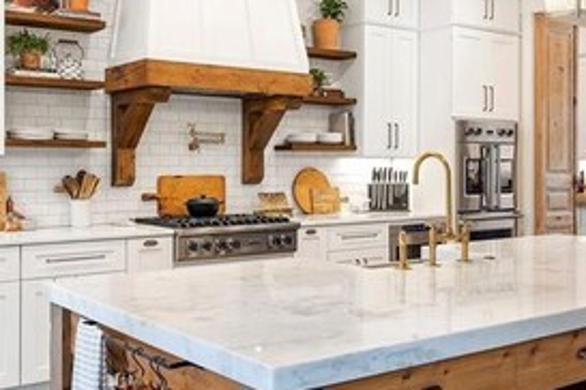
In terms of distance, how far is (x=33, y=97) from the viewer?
4.96 m

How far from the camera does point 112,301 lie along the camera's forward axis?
2.26m

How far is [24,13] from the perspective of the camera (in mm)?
4627

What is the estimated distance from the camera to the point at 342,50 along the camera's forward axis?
6143mm

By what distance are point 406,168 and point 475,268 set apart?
380 centimetres

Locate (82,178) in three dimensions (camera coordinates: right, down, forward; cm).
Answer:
(-134, -11, 503)

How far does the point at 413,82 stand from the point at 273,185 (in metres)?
1.49

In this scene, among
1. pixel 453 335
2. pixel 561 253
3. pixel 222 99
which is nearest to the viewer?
pixel 453 335

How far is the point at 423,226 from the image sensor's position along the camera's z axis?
5944mm

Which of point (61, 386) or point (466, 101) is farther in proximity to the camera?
point (466, 101)

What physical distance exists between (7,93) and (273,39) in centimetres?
176

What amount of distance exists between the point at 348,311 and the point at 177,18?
3.24 meters

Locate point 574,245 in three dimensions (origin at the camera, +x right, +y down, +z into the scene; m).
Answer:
(1.27, 0.22, 3.55)

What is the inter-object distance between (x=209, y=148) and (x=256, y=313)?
12.1 ft

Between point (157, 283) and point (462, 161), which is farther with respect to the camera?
point (462, 161)

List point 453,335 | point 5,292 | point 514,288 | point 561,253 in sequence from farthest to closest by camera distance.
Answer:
point 5,292, point 561,253, point 514,288, point 453,335

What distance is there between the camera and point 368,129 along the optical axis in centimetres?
621

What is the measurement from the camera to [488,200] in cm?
642

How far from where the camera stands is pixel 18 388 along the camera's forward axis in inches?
175

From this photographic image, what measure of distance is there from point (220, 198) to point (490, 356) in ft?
12.5

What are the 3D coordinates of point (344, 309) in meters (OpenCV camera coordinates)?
(0.14, 0.31, 2.14)

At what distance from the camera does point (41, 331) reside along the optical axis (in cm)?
440

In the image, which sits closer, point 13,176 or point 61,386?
point 61,386
